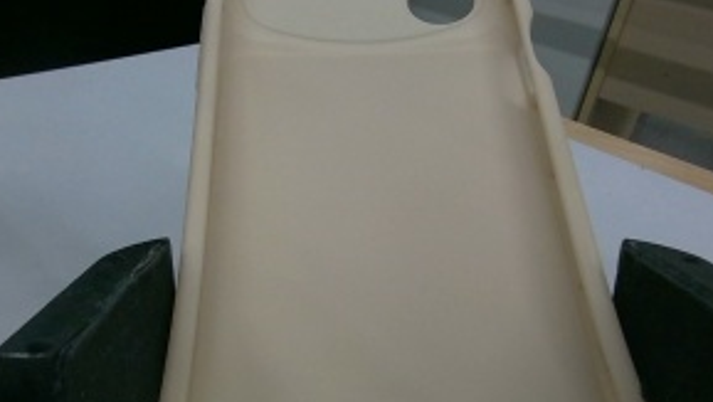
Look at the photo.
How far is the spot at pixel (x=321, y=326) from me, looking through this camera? The camera is 88 mm from the spot at pixel (x=321, y=326).
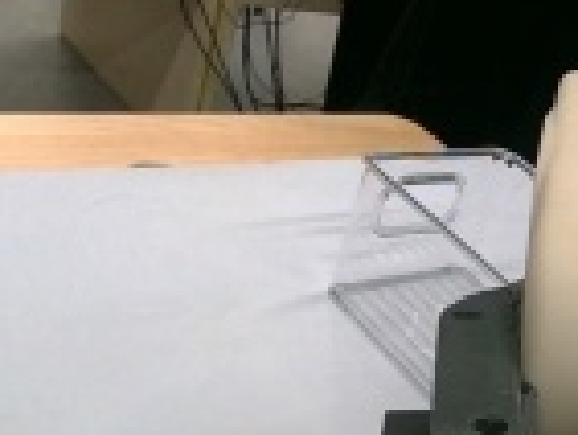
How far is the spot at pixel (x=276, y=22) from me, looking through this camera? The camera is 1802 mm from the spot at pixel (x=276, y=22).
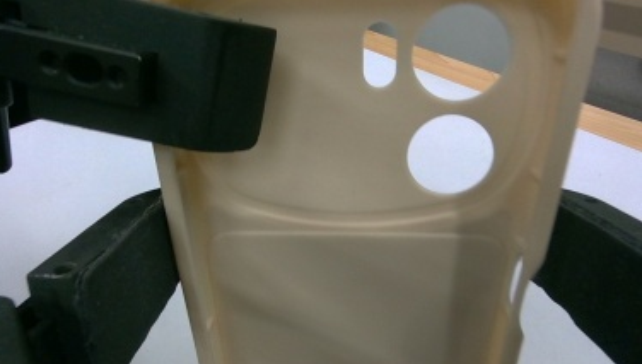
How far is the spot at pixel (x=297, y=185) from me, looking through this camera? The camera is 76 mm from the spot at pixel (x=297, y=185).
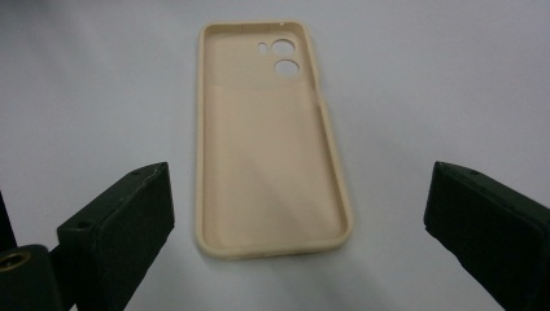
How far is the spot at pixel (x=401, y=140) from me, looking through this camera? The camera is 181 mm from the spot at pixel (x=401, y=140).
